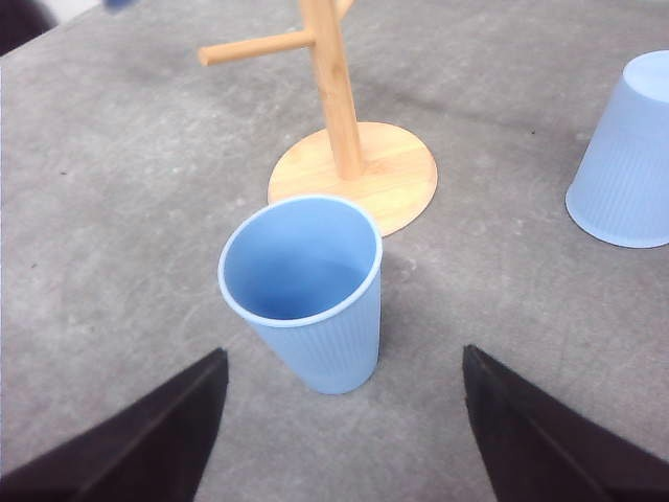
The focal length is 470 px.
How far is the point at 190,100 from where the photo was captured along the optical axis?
56.7 centimetres

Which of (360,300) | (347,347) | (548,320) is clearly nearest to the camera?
(360,300)

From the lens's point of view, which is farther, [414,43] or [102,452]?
[414,43]

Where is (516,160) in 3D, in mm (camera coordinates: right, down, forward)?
(149, -77, 409)

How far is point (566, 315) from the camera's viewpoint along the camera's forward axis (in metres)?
0.308

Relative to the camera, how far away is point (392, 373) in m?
0.301

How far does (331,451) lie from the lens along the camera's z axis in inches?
10.86

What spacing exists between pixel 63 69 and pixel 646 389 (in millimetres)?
786

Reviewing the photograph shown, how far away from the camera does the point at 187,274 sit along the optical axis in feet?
1.263

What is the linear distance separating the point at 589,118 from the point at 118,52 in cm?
63.1

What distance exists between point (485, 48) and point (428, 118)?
0.459 ft

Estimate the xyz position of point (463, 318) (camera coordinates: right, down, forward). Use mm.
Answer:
(81, 46, 318)

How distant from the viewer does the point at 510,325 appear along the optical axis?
309 mm

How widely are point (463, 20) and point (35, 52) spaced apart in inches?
25.81

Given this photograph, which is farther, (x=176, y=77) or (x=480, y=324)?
(x=176, y=77)

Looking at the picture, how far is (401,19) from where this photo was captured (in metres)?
0.614

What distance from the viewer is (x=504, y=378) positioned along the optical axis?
106 mm

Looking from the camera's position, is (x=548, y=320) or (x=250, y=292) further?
(x=548, y=320)

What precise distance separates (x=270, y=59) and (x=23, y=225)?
1.113 ft

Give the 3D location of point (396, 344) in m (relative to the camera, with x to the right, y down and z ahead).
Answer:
(0.035, 0.063, 0.314)

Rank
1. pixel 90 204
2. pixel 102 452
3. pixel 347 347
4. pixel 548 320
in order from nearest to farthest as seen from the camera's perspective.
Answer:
pixel 102 452 < pixel 347 347 < pixel 548 320 < pixel 90 204

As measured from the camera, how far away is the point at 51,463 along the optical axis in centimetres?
7.3

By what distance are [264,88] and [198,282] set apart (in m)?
0.283
